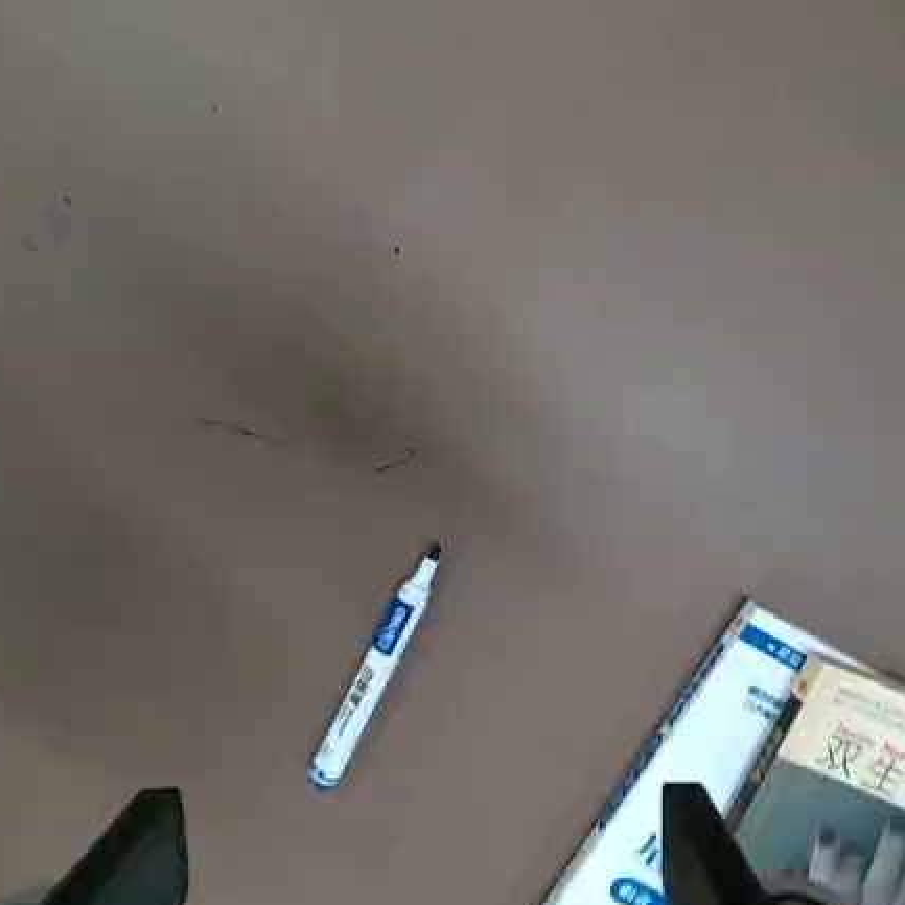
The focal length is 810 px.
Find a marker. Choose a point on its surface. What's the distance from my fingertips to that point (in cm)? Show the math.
Where the fingertips would meet: pixel (430, 788), depth: about 15.6 cm
Marker: pixel (404, 611), depth: about 38.5 cm
Ahead = object depth - fingertip depth = 38.5 - 15.6 = 22.9 cm
Right of the fingertips: about -2.5 cm
Down from the fingertips: about -0.4 cm
Distance = sqrt(ahead^2 + right^2 + down^2) = sqrt(22.9^2 + (-2.5)^2 + (-0.4)^2) = 23.0 cm
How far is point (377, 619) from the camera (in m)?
0.398
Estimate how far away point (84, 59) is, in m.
0.363
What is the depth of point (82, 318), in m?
0.382
